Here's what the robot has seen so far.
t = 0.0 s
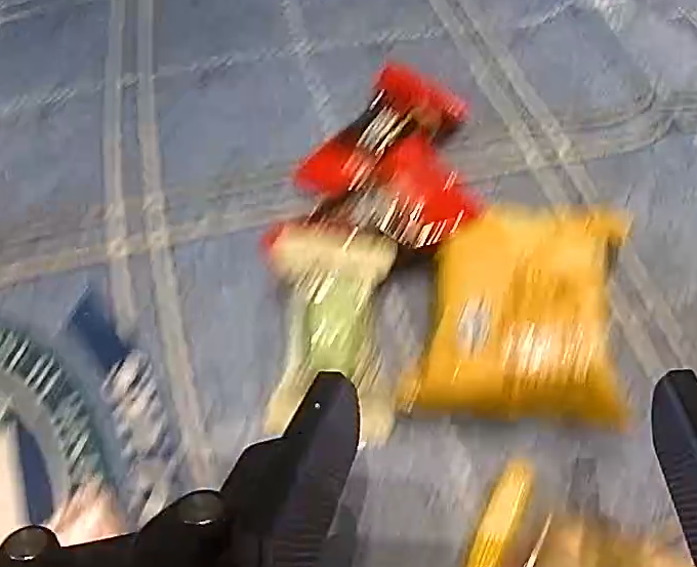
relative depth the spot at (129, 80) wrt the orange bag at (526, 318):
8 cm
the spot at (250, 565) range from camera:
8 cm
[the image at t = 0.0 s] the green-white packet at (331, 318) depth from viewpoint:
18 cm
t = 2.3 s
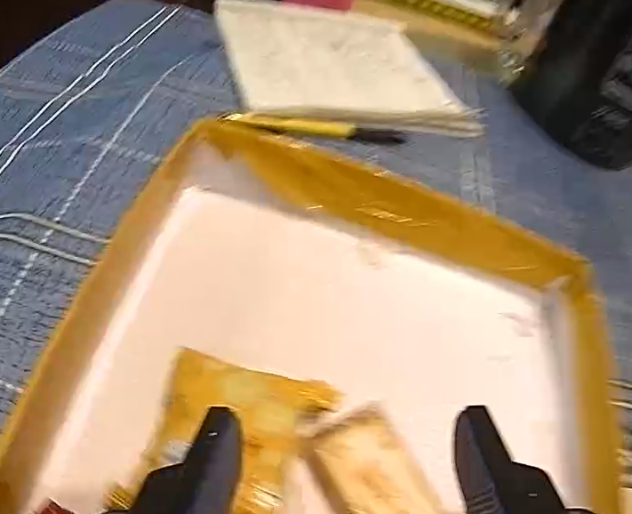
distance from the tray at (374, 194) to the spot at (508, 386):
12 cm
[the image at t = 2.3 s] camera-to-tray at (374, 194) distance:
29 cm
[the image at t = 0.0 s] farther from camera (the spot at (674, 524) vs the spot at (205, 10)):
The spot at (205, 10)
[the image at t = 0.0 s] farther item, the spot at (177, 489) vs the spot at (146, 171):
The spot at (146, 171)
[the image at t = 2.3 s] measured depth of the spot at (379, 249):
30 cm
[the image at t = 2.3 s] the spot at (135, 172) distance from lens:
29 cm
